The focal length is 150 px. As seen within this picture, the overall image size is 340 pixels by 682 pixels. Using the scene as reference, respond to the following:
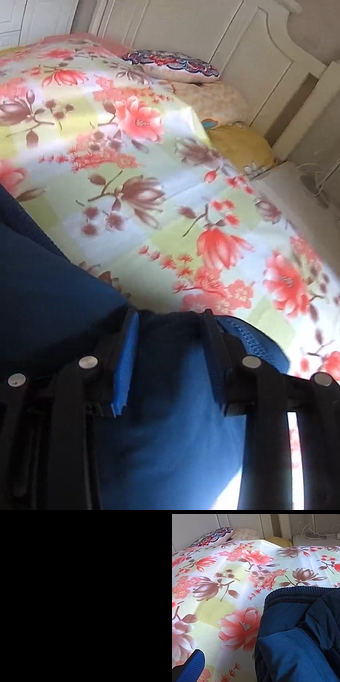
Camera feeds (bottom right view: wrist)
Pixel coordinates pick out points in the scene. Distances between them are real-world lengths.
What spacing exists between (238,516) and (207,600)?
0.958 metres

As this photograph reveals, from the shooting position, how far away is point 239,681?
0.151 metres

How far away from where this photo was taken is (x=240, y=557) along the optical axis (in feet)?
1.142

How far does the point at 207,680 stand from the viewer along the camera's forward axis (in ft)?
0.493

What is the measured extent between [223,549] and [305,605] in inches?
12.28

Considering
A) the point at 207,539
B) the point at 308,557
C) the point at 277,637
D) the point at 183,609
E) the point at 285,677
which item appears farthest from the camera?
the point at 207,539

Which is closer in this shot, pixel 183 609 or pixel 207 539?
pixel 183 609

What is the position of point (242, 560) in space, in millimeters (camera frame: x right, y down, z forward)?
(-31, -88, 341)

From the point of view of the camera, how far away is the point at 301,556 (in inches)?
14.00

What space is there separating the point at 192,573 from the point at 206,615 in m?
0.122

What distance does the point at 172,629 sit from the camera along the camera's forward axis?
0.184 metres

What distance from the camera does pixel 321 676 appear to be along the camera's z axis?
72 mm

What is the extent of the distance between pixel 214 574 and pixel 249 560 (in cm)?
9.9

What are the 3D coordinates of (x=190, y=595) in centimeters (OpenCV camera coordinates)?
(-11.1, -0.5, 23.7)

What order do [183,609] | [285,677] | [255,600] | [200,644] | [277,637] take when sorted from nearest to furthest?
[285,677]
[277,637]
[200,644]
[183,609]
[255,600]

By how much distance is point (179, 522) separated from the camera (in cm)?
105.2

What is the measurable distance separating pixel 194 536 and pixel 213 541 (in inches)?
19.14

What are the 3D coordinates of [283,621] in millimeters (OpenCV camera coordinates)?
(23, 20, 121)

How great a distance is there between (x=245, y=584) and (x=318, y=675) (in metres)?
0.235

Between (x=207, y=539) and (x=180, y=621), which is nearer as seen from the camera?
(x=180, y=621)

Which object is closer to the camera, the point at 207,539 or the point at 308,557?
the point at 308,557

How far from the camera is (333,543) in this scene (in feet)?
2.546

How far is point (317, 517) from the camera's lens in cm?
90.1
